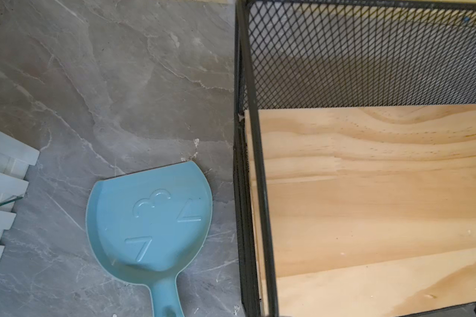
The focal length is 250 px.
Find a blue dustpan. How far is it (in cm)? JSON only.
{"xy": [147, 209], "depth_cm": 31.3}
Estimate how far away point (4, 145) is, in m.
0.265
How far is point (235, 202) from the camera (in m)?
0.326
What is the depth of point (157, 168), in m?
0.325
